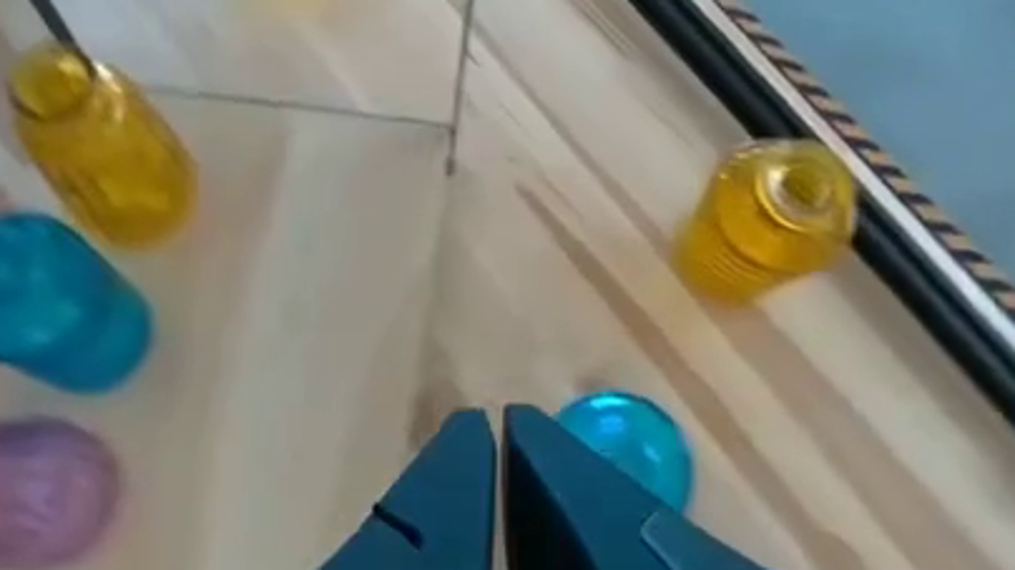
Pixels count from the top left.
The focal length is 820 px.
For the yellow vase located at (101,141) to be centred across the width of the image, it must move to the right.
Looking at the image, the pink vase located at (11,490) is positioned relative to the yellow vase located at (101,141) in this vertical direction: down.
